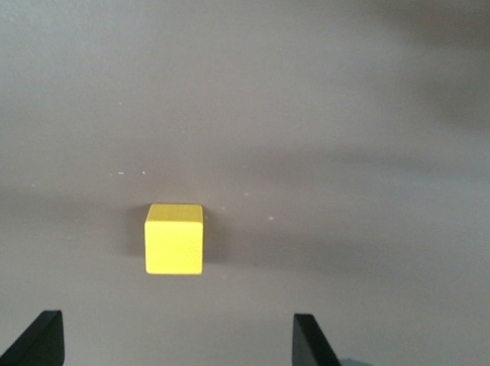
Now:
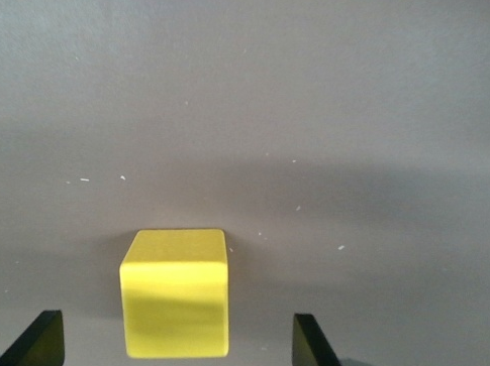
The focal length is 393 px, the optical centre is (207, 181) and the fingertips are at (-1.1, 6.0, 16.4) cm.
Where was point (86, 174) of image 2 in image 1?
[113, 162]
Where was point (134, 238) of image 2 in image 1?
[150, 208]
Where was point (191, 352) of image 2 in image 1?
[181, 271]
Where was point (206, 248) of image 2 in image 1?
[191, 214]
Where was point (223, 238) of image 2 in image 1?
[201, 210]
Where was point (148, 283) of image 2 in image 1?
[160, 232]
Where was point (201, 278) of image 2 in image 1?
[188, 231]
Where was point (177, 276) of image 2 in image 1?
[175, 229]
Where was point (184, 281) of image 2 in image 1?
[179, 232]
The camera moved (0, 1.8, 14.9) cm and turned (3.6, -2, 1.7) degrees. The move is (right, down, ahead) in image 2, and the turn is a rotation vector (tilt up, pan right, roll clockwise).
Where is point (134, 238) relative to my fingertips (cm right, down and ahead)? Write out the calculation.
Same point in image 1: (150, 208)
Lens distortion: small
Corrected for the turn = (150, 208) rotated by (-3.6, 2, -1.7) degrees = (165, 234)
Shift in x = 165 - 134 = 31 px
Pixels from centre = 165 - 207 = -42 px
Depth = (focal length * move right - pixels from centre * move ahead) / shift = (393 * 0 - (-42) * 14.9) / 31 = (0 - (-625.8)) / 31 = 625.8 / 31 = 20.2 cm
Right of the camera = (x - centre x) * depth / focal length = (134 - 207) * 20.2 / 393 = -3.8 cm
Down from the camera = (y - centre y) * depth / focal length = (238 - 181) * 20.2 / 393 = 2.9 cm
Offset = (right, down, depth) - fingertips = (-3.8, 2.9, 20.2) - (-1.1, 6.0, 16.4) = (-2.7, -3.1, 3.8) cm
Between the fingers? no
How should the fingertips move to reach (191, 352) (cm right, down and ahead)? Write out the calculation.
Same point in image 1: (181, 271)
Lens distortion: small
Corrected for the turn = (181, 271) rotated by (-3.6, 2, -1.7) degrees = (198, 298)
Shift in y = 298 - 352 = -54 px
Pixels from centre = 298 - 181 = 117 px
Depth = (focal length * move down - pixels from centre * move ahead) / shift = (393 * 1.8 - 117 * 14.9) / (-54) = (707.4 - 1743.3) / (-54) = -1035.9 / (-54) = 19.2 cm
Right of the camera = (x - centre x) * depth / focal length = (191 - 207) * 19.2 / 393 = -0.8 cm
Down from the camera = (y - centre y) * depth / focal length = (352 - 181) * 19.2 / 393 = 8.4 cm
Offset = (right, down, depth) - fingertips = (-0.8, 8.4, 19.2) - (-1.1, 6.0, 16.4) = (0.3, 2.4, 2.8) cm
Between the fingers? no
